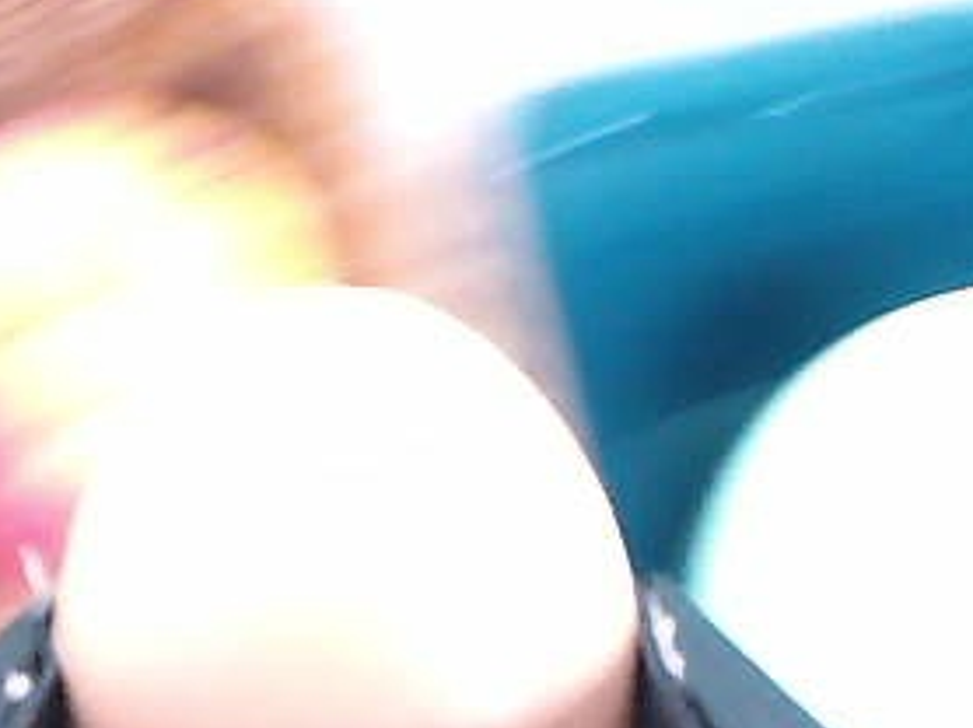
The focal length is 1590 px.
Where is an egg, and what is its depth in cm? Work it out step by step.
Position in the image: (348, 582)
Edge pixels: (68, 689), (631, 689)
Apparent size = 631 - 68 = 563 px
Actual size ≈ 3.8 cm
Distance = focal length * actual size / apparent size = 1590 * 3.8 / 563 = 10.7 cm
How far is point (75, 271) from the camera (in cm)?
23.9
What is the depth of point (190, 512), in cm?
10.3
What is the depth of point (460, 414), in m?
0.11
